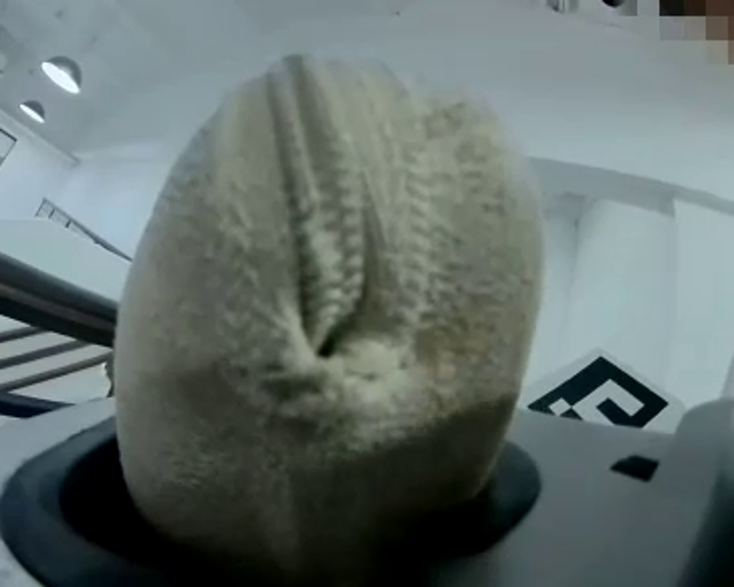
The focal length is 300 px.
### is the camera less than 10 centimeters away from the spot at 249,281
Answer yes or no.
Yes

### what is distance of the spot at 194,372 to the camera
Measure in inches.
2.7

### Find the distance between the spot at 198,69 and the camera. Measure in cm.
259.7

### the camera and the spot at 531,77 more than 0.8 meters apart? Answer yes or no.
Yes

